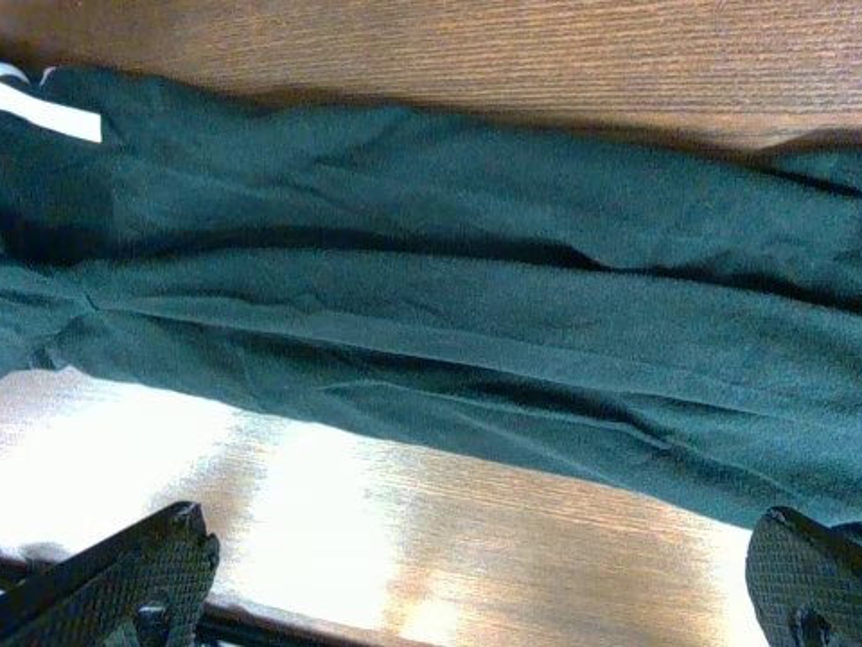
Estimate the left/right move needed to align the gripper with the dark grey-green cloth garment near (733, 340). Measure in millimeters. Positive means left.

-106

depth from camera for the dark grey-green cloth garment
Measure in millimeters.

245

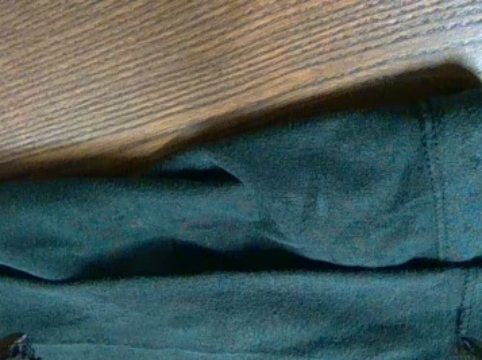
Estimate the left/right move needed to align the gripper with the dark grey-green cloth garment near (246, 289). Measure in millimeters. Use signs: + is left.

-2

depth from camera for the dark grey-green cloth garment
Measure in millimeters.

194

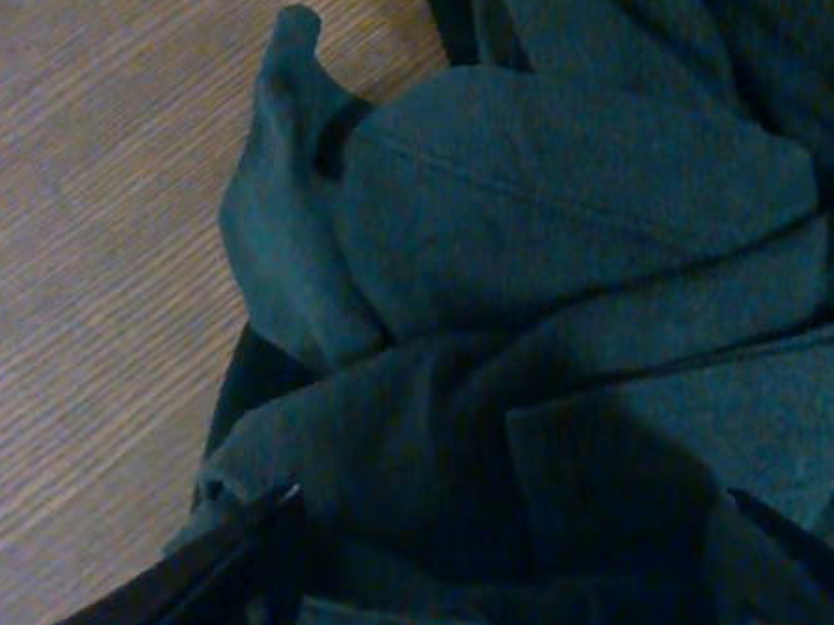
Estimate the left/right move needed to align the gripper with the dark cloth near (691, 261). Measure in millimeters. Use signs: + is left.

-33

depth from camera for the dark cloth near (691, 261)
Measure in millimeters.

107

